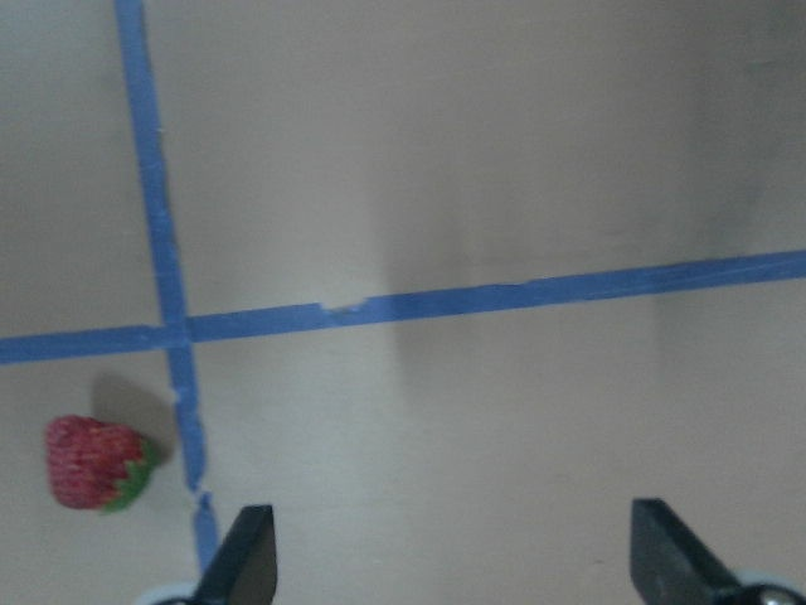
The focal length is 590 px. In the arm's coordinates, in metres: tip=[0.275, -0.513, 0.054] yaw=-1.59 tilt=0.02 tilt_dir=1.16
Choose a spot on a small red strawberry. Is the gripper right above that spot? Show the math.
Small red strawberry: at (102, 463)
Going straight down, the gripper lands at: (441, 442)
Offset right in the picture ≈ -0.115 m
Offset up in the picture ≈ 0.003 m
Picture right, in the arm's axes = (cos(yaw), sin(yaw)) = (cos(-1.59), sin(-1.59)) = (-0.019, -1.000)
Picture up, in the arm's axes = (-sin(yaw), cos(yaw)) = (1.000, -0.019)
Move = offset right * picture right + offset up * picture up = -0.115 * (-0.019, -1.000) + 0.003 * (1.000, -0.019) = (0.005, 0.115) m
Goal = tip + move = (0.275, -0.513) + (0.005, 0.115) = (0.280, -0.398) m
Distance to move = sqrt(0.005^2 + 0.115^2) = 0.115 m
Lined up (within 0.02 m)? 0.115 >= 0.02, so no
